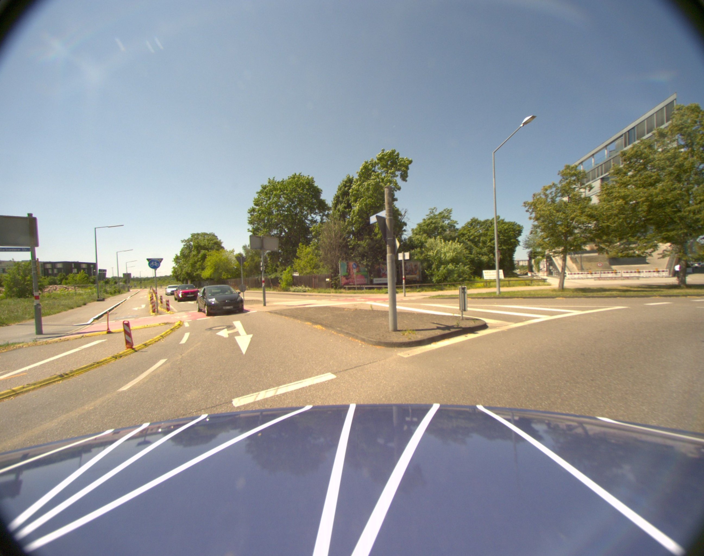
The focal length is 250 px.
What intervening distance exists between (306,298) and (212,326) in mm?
12011

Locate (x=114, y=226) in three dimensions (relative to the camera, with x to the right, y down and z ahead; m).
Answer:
(-27.98, -6.37, 28.91)

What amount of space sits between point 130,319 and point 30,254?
17.6 feet

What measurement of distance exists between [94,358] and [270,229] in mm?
36692

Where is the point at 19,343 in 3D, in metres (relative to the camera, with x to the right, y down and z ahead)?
(-11.53, 2.15, 8.54)

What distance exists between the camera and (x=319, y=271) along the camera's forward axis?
28447 mm

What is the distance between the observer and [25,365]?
231 inches

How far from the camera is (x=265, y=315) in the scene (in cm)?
1173

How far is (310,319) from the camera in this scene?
9.39 meters

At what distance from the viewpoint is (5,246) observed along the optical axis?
882cm

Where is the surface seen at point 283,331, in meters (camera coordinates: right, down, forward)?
(-2.24, 1.66, 8.00)

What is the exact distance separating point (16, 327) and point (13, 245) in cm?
524

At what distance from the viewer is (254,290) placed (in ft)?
129

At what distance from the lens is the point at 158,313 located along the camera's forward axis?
598 inches

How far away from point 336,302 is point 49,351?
12.5 metres

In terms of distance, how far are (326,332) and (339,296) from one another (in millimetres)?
14777

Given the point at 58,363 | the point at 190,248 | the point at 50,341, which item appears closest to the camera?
the point at 58,363

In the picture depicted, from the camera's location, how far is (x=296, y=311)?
1149 cm

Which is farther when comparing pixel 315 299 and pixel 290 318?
pixel 315 299

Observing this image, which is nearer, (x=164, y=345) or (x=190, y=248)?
(x=164, y=345)

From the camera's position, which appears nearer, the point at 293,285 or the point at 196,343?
the point at 196,343

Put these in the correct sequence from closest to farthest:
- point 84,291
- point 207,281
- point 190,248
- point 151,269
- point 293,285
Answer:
point 151,269
point 293,285
point 84,291
point 207,281
point 190,248

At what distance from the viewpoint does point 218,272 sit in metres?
50.1
